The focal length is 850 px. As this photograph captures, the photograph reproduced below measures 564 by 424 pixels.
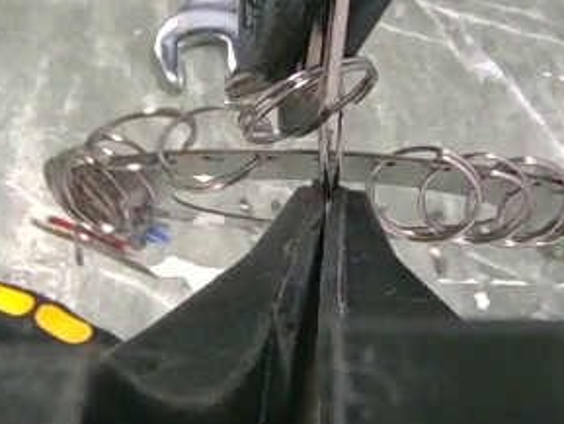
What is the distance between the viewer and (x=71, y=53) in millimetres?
435

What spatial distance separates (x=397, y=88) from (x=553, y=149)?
0.275 ft

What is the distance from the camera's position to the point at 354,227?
11.9 cm

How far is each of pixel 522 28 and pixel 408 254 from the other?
0.14m

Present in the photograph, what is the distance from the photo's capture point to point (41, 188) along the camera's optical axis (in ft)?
1.35

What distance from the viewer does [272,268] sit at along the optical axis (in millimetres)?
105

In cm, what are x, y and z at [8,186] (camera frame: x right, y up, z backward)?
(-12.7, 1.3, -41.2)

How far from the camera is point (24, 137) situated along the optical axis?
0.42 m

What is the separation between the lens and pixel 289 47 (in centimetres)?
12.6

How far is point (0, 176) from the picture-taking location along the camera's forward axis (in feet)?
1.35

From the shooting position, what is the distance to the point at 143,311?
1.281 feet

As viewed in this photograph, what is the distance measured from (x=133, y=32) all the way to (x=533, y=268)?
0.23 metres

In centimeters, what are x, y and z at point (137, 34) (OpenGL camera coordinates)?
(-7.4, 9.2, -43.7)

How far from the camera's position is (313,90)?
127 millimetres

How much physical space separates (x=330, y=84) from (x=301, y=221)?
0.02 meters

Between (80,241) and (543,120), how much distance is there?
231mm

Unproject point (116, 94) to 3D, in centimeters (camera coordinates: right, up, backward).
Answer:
(-8.2, 5.9, -42.6)
